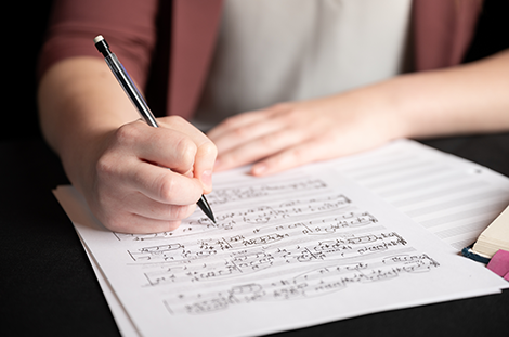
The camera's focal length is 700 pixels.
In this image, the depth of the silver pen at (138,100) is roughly 43.7 cm.
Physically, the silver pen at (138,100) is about 13.5 cm in length.
